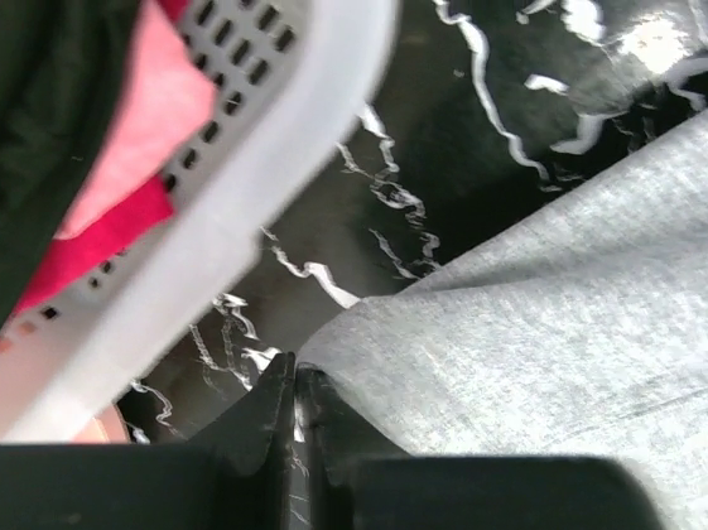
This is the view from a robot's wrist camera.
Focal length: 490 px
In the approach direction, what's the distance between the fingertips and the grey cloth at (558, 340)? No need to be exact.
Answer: ~1 centimetre.
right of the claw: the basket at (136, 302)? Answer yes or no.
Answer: No.
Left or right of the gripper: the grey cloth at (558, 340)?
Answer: Right.
